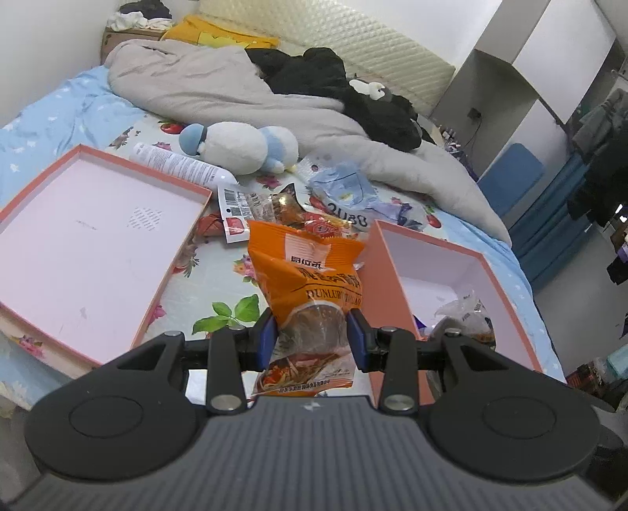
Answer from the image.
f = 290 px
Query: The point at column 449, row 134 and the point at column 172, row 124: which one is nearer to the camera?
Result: point at column 172, row 124
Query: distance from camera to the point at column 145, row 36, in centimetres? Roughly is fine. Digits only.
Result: 117
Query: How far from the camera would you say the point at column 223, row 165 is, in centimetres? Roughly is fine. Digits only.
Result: 52
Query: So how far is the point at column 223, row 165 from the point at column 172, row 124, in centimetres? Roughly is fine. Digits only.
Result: 28
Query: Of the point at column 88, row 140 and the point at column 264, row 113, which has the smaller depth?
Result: point at column 88, row 140
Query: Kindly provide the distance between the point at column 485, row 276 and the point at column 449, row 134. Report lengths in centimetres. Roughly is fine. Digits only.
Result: 193
